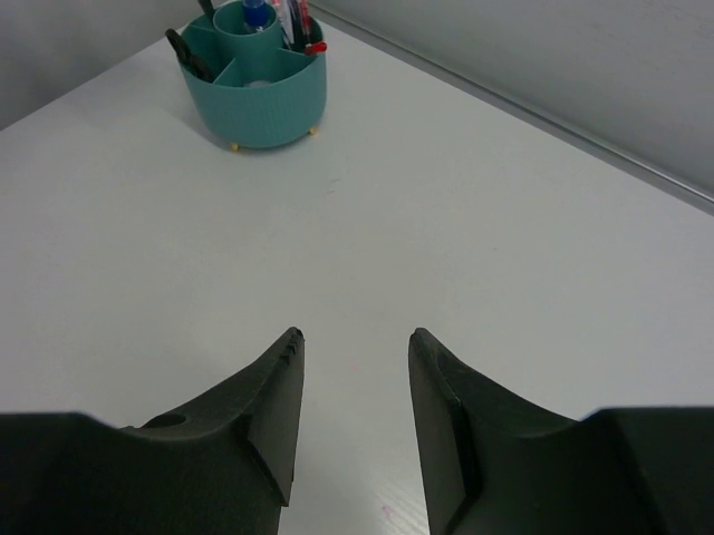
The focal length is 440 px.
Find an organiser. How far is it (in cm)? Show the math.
Position in the image: (263, 100)
Opposite edges: (193, 99), (304, 54)
Apparent span = √((304 - 193)² + (99 - 54)²) = 120 px
Physical span ≈ 12.0 cm
Depth = focal length · physical span / apparent span = 440 · 12.0 / 120 = 44.0 cm
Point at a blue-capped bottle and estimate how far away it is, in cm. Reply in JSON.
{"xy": [259, 16], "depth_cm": 41.1}
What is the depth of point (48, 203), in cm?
45.1
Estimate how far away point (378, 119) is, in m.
0.52
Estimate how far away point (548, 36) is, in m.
0.51
